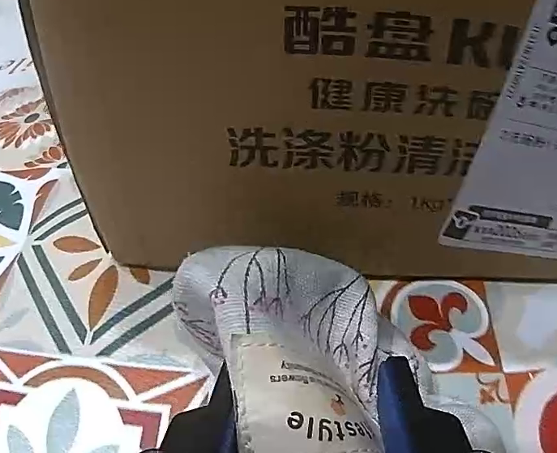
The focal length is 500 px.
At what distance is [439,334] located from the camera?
6.12 inches

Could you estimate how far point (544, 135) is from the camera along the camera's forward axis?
0.12 meters

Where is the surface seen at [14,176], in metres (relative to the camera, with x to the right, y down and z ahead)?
(-0.132, -0.026, 0.225)

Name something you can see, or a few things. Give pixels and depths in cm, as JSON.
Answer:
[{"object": "grey printed fabric pouch", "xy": [289, 319], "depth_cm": 12.6}, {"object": "cardboard box", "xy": [321, 36], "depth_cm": 10.8}]

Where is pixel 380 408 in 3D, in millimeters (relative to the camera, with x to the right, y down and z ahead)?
(23, 41, 105)

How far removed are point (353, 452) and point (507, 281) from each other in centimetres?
10.3

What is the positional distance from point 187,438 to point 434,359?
92 mm

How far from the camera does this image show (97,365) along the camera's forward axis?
15.0cm

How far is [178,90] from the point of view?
0.12m

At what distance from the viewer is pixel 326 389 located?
110 millimetres

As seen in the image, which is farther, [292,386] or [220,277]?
[220,277]

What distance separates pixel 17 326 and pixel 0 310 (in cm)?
1.3

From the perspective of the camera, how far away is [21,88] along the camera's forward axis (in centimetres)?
29.7

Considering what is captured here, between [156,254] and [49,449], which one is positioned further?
[156,254]

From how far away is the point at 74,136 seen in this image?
133mm

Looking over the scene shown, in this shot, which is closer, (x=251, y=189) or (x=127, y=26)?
(x=127, y=26)

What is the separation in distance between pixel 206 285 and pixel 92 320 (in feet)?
0.19

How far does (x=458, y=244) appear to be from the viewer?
15.4 cm
